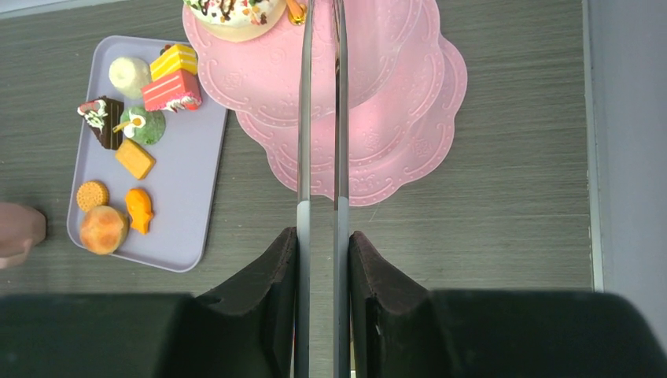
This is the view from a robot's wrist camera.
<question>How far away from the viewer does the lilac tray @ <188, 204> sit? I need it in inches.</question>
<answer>~18.3 in</answer>
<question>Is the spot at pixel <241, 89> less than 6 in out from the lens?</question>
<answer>no</answer>
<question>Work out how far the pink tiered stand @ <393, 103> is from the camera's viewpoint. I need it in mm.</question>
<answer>~292 mm</answer>
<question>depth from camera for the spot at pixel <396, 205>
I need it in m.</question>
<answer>~0.413 m</answer>
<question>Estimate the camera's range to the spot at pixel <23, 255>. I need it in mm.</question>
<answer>~446 mm</answer>
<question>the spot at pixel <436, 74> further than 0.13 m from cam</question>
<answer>yes</answer>
